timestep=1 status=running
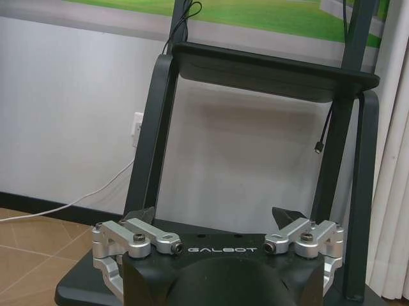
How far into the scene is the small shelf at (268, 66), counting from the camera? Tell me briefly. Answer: Somewhere near 54.9 cm.
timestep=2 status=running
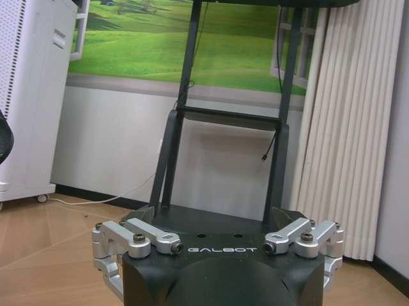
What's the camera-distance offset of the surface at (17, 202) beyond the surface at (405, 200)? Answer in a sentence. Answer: The surface at (17, 202) is 27.7 cm farther back.
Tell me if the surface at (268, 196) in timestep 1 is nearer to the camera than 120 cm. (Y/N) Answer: Y
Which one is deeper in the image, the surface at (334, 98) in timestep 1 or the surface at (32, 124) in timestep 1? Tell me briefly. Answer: Probably the surface at (32, 124) in timestep 1.
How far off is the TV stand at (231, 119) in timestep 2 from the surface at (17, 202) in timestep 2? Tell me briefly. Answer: About 113.5 cm, straight-line.
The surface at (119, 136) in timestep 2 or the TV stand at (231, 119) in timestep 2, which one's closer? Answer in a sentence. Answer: I'd say the TV stand at (231, 119) in timestep 2.
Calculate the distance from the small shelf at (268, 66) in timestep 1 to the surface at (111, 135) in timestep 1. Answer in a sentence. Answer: My estimate is 58.2 cm.
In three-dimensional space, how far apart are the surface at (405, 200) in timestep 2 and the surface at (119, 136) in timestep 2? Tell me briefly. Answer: Close to 141.8 cm.
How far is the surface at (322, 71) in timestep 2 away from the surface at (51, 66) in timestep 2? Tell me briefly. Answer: Roughly 128.3 cm.
